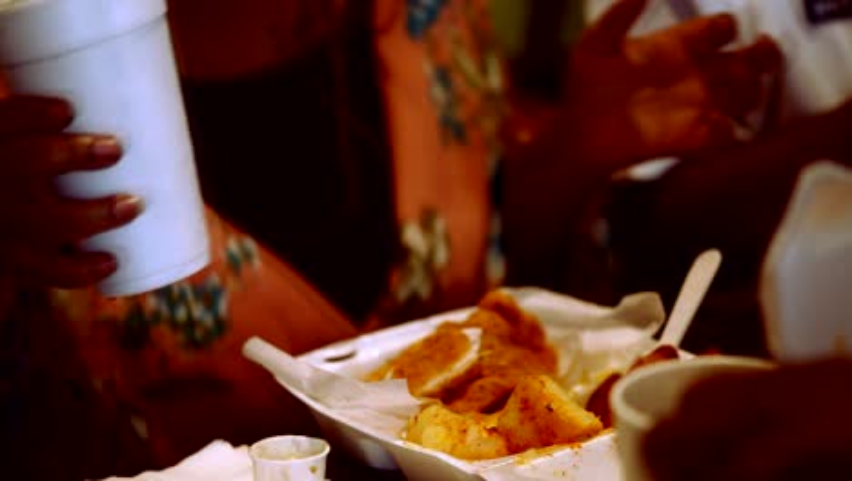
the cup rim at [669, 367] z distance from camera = 92 centimetres
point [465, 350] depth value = 138 centimetres
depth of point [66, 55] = 111 centimetres
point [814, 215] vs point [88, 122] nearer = point [814, 215]
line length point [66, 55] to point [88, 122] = 5 centimetres
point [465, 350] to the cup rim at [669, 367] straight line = 47 centimetres
